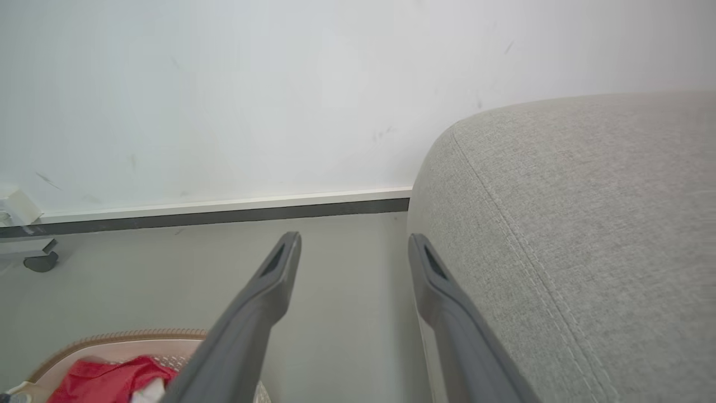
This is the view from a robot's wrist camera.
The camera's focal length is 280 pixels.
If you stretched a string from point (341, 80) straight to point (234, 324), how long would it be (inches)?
20.2

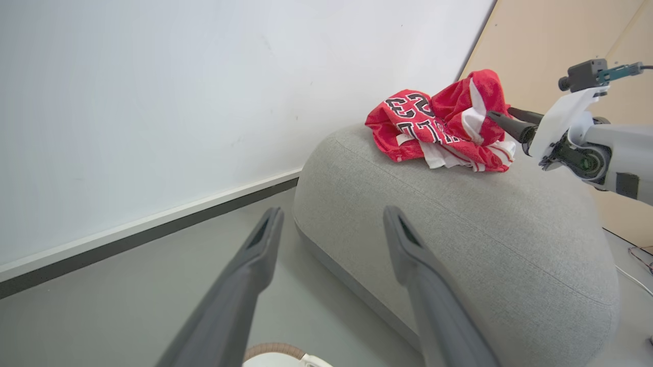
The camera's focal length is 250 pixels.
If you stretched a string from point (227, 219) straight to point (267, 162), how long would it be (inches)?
7.5

